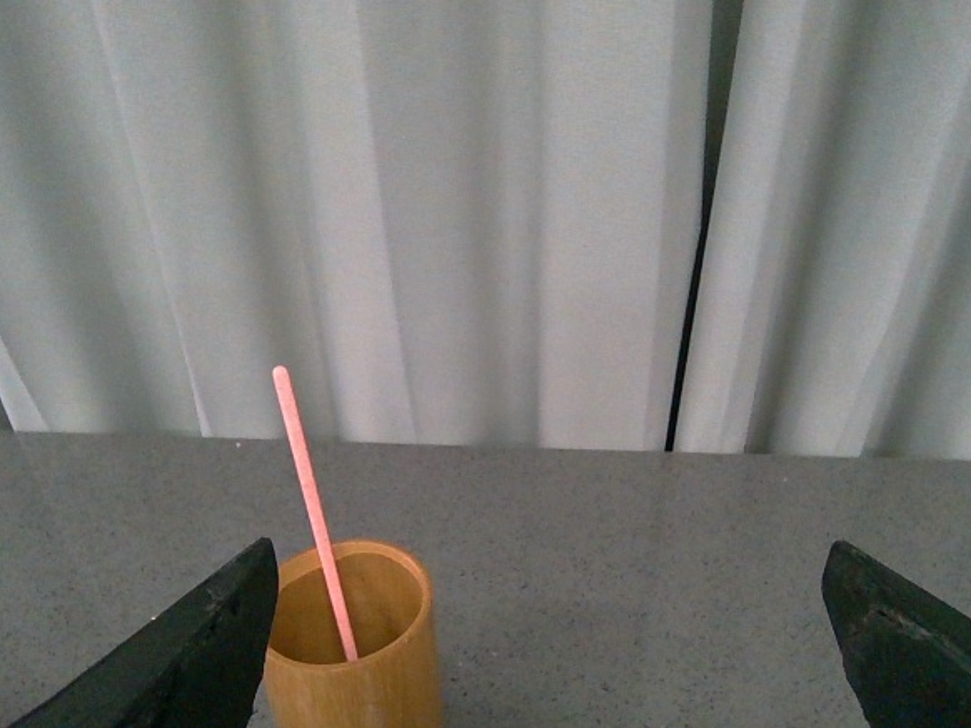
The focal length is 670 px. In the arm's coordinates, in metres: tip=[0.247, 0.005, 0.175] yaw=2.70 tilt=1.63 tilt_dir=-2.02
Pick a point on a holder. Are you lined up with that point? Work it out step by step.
Holder: at (352, 692)
Where the gripper would land if it went straight down: below the image
Offset right in the image ≈ -0.065 m
Offset up in the image ≈ 0.105 m
Image right, in the arm's axes = (cos(yaw), sin(yaw)) = (cos(2.70), sin(2.70)) = (-0.904, 0.427)
Image up, in the arm's axes = (-sin(yaw), cos(yaw)) = (-0.427, -0.904)
Move = offset right * image right + offset up * image up = -0.065 * (-0.904, 0.427) + 0.105 * (-0.427, -0.904) = (0.014, -0.123) m
Target = tip + move = (0.247, 0.005) + (0.014, -0.123) = (0.261, -0.118) m
Distance to move = sqrt(0.014^2 + (-0.123)^2) = 0.124 m
Lined up (within 0.02 m)? 0.124 >= 0.02, so no
